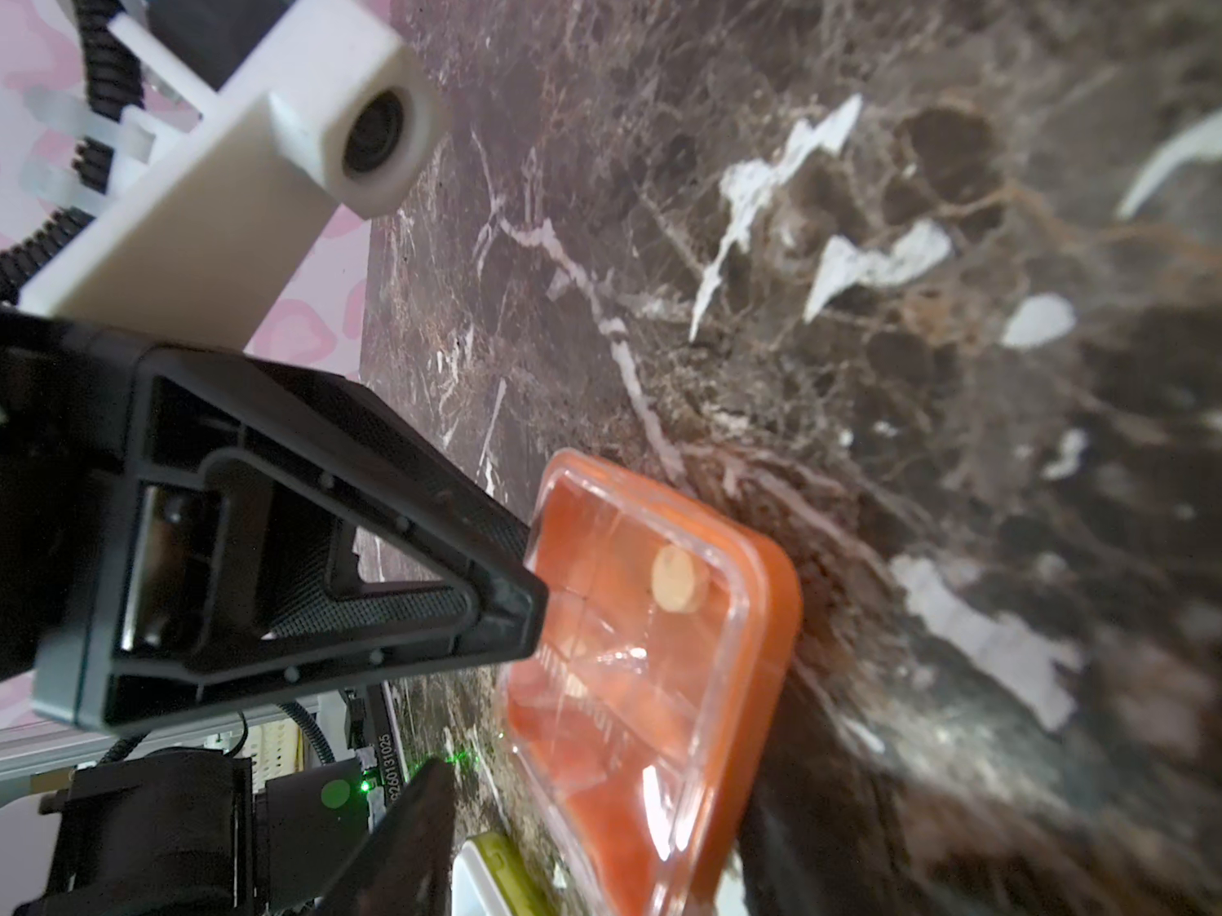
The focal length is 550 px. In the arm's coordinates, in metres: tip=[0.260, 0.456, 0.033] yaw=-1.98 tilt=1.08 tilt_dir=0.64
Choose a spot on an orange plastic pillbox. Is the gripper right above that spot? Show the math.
Orange plastic pillbox: pixel (657, 821)
Spot straight below the gripper: (645, 769)
Offset right in the image ≈ 0.004 m
Offset up in the image ≈ -0.007 m
Image right, in the arm's axes = (cos(yaw), sin(yaw)) = (cos(-1.98), sin(-1.98)) = (-0.398, -0.917)
Image up, in the arm's axes = (-sin(yaw), cos(yaw)) = (0.917, -0.398)
Move = offset right × image right + offset up × image up = 0.004 × (-0.398, -0.917) + (-0.007) × (0.917, -0.398) = (-0.008, -0.001) m
Goal = tip + move = (0.260, 0.456) + (-0.008, -0.001) = (0.252, 0.455) m
Length of the move = √((-0.008)² + (-0.001)²) = 0.008 m
Lined up (within 0.02 m)? 0.008 < 0.02, so yes
